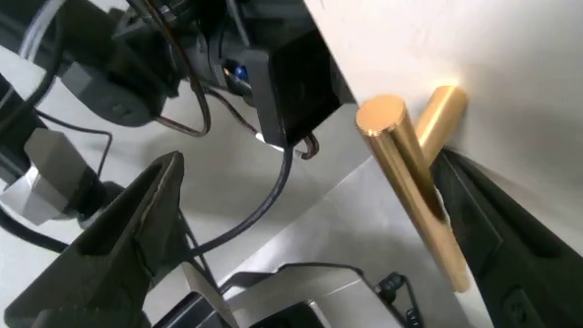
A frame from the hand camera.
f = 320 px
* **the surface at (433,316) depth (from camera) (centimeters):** 65.3
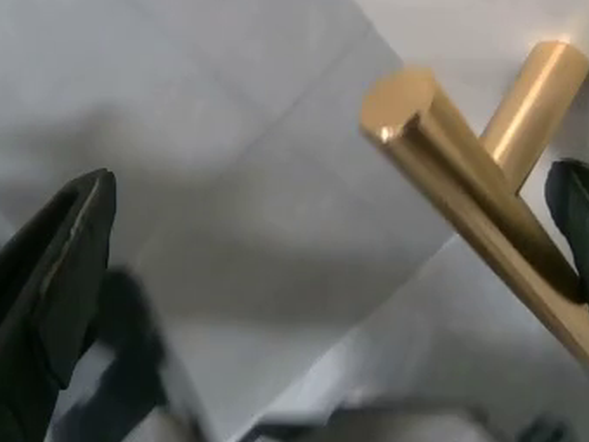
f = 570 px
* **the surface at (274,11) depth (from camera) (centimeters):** 54.4
